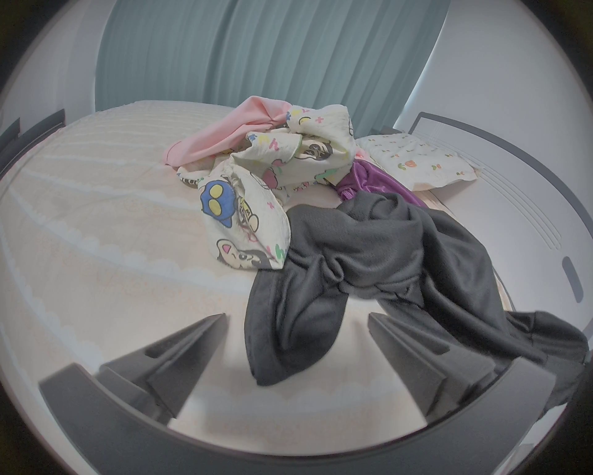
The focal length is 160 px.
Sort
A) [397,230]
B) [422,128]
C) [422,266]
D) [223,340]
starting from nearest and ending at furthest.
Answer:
[223,340] → [397,230] → [422,266] → [422,128]

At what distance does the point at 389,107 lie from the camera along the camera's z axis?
1.031 meters

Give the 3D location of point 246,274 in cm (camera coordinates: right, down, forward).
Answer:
(-3.8, 2.9, 12.0)

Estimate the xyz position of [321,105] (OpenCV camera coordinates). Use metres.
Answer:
(0.209, -1.072, 1.067)

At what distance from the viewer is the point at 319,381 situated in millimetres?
81

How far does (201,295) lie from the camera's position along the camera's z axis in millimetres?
98

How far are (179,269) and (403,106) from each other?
1767 millimetres

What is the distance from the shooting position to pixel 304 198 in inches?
8.90

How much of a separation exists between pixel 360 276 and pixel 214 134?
0.195 m

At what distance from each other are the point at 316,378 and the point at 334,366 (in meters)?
0.015

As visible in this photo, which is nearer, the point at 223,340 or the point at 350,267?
the point at 223,340

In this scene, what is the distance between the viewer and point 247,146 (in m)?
0.155

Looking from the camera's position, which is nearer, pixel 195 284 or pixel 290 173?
pixel 195 284

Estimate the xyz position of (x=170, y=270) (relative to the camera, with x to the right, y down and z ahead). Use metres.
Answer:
(-0.094, 0.025, 0.100)

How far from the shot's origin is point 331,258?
11.7 centimetres

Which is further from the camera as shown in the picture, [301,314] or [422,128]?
[422,128]

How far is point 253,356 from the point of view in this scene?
78mm

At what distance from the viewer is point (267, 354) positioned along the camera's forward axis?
0.077 metres

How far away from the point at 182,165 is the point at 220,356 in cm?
20.6

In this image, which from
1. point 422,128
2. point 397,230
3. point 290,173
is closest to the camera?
point 397,230

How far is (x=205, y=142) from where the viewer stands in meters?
0.144

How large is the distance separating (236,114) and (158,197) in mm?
124

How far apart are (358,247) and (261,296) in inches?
2.94
